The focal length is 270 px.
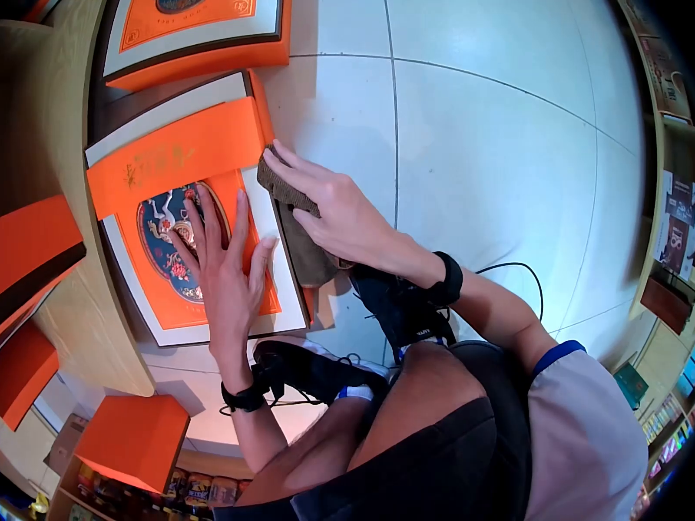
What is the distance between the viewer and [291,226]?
12.06 inches

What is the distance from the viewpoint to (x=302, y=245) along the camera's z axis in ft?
1.030

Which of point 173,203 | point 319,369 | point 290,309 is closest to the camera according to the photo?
point 173,203

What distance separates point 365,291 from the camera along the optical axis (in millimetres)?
415

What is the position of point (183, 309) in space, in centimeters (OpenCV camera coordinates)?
(-23.8, 7.2, 33.2)

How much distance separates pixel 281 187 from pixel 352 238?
87 mm

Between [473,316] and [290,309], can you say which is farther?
[290,309]

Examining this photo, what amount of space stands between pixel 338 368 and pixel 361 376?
44mm

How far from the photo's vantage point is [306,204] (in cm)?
25.7

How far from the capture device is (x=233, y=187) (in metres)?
0.283

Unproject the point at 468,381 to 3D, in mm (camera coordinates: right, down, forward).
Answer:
(103, 99, 190)

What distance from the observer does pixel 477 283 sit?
0.293m

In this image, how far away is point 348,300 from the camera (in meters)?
0.480

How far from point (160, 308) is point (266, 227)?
21.7cm

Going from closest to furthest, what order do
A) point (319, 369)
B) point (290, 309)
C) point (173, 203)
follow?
point (173, 203)
point (290, 309)
point (319, 369)

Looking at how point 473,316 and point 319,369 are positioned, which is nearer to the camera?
point 473,316

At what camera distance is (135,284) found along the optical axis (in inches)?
12.01

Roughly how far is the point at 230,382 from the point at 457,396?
0.260 meters

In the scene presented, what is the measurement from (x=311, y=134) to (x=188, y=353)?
51.1 cm

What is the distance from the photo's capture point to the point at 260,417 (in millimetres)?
308

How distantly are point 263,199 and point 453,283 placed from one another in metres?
0.232

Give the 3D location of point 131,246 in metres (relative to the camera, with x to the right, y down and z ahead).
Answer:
(-0.300, -0.021, 0.283)
